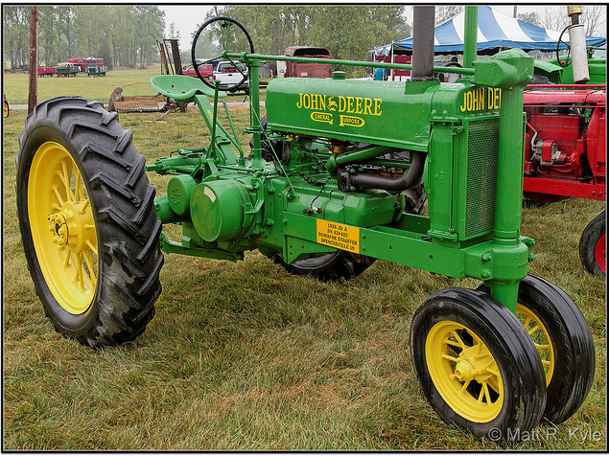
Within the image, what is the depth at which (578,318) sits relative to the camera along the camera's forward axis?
256cm

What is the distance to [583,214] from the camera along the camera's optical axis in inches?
241

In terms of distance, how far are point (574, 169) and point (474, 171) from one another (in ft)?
9.34

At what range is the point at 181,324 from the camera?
3.62 meters

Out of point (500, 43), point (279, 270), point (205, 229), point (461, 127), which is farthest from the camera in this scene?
point (500, 43)

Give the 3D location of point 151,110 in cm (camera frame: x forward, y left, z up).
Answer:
(1719, 468, 358)

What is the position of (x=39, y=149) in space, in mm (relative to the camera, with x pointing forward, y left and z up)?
(3554, 1670, 493)

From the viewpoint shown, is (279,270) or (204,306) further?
(279,270)

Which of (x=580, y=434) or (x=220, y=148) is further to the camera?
(x=220, y=148)

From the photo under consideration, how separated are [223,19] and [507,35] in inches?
548

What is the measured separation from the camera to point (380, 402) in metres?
2.74

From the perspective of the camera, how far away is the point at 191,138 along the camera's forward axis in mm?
11830

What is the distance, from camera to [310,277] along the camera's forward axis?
4.46m

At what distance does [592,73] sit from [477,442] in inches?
230

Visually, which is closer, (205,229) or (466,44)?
(466,44)

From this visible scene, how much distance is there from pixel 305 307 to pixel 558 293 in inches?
67.8

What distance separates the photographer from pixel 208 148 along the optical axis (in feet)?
12.8

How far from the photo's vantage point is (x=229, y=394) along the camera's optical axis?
9.43ft

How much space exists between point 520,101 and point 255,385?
6.17ft

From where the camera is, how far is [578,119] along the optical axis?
4.89 metres

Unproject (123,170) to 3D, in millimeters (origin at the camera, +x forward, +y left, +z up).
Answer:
(3126, 1006, 322)

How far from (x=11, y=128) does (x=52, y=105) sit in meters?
11.3

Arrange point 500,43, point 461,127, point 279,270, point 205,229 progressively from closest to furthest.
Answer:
point 461,127 < point 205,229 < point 279,270 < point 500,43
